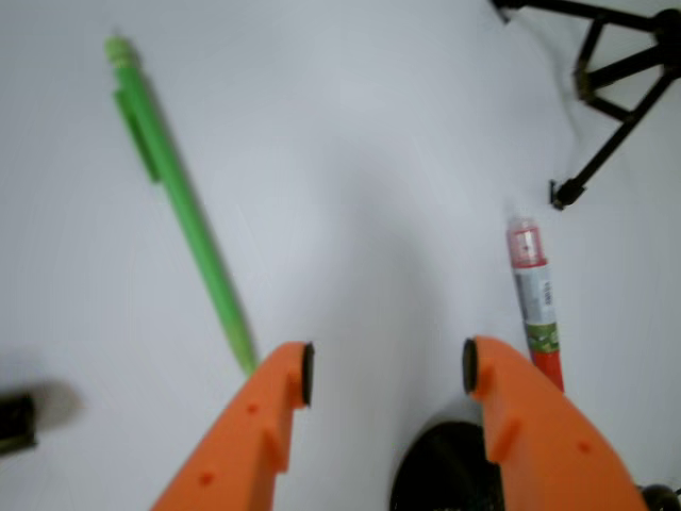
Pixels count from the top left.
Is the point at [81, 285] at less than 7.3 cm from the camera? No
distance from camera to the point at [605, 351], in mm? Roughly 344 mm.
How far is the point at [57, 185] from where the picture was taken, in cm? Roughly 12.0 cm.
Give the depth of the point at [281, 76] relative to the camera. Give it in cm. Looks like 17.0 cm.
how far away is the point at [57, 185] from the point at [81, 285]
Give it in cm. My estimate is 3.4 cm.
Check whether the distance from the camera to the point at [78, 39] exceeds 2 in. Yes
